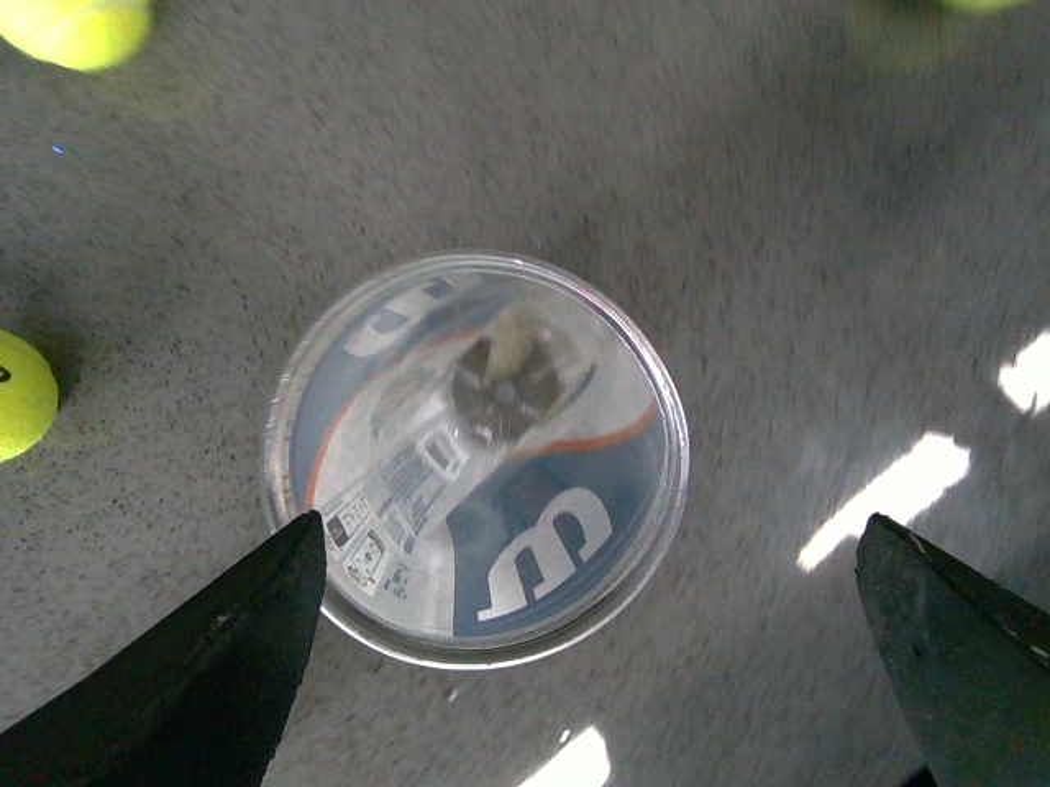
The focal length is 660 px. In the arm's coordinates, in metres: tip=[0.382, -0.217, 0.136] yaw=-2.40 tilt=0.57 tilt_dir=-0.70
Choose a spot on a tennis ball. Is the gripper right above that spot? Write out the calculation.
Tennis ball: pixel (27, 381)
Spot straight below the gripper: (572, 465)
Gap right in the image: about -0.247 m
Gap up in the image: about 0.035 m
Image right, in the arm's axes = (cos(yaw), sin(yaw)) = (cos(-2.40), sin(-2.40)) = (-0.737, -0.675)
Image up, in the arm's axes = (-sin(yaw), cos(yaw)) = (0.675, -0.737)
Move = gap right * image right + gap up * image up = -0.247 * (-0.737, -0.675) + 0.035 * (0.675, -0.737) = (0.206, 0.141) m
New position = tip + move = (0.382, -0.217) + (0.206, 0.141) = (0.588, -0.076) m
Distance to move = sqrt(0.206^2 + 0.141^2) = 0.250 m
Lined up (within 0.02 m)? 0.250 >= 0.02, so no
